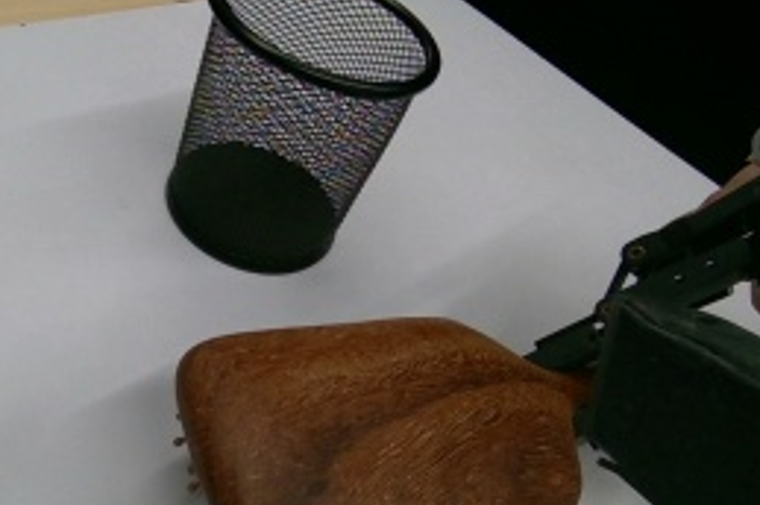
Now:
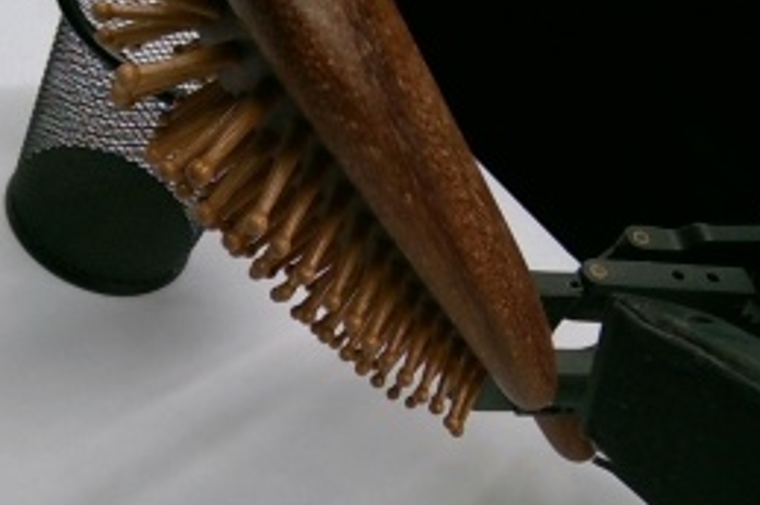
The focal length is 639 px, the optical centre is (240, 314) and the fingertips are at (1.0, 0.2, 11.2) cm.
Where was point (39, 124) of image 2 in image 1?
[193, 126]
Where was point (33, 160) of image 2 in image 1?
[188, 159]
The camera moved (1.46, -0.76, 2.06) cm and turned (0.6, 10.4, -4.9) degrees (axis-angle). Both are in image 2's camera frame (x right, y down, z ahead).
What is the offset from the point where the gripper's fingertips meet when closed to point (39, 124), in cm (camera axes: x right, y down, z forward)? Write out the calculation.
In image 1: (193, 126)
Lens distortion: small
Corrected for the turn = (193, 126) rotated by (-0.6, -10.4, 4.9) degrees = (91, 120)
Shift in x = 91 - 39 = 52 px
Pixels from centre = 91 - 240 = -149 px
Depth = (focal length * move right - pixels from centre * move ahead) / shift = (639 * 1.46 - (-149) * 2.06) / 52 = (932.94 - (-306.94)) / 52 = 1239.88 / 52 = 23.8 cm
Right of the camera = (x - centre x) * depth / focal length = (39 - 240) * 23.8 / 639 = -7.5 cm
Down from the camera = (y - centre y) * depth / focal length = (124 - 314) * 23.8 / 639 = -7.1 cm
Offset = (right, down, depth) - fingertips = (-7.5, -7.1, 23.8) - (1.0, 0.2, 11.2) = (-8.5, -7.3, 12.6) cm
If I closed now, would that point be between the fingertips? no
